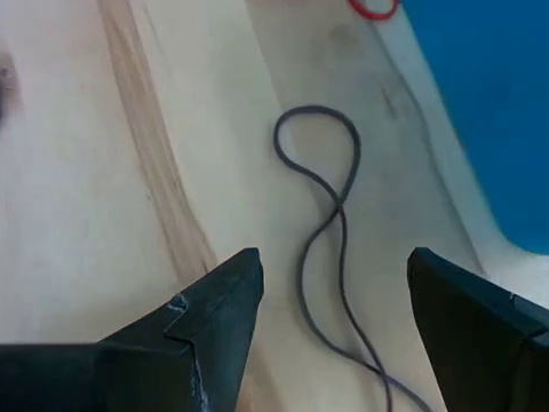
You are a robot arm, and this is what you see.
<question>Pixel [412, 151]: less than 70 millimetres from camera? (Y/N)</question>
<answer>N</answer>
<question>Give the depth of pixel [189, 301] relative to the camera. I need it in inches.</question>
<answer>2.9 inches</answer>
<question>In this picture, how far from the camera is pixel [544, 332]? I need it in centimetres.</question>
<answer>5.8 centimetres</answer>
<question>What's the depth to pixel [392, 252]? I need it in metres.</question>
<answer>0.138 metres</answer>
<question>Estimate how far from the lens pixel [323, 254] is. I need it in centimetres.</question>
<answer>13.5 centimetres</answer>
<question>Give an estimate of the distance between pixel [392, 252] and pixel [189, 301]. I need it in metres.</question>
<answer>0.089 metres</answer>
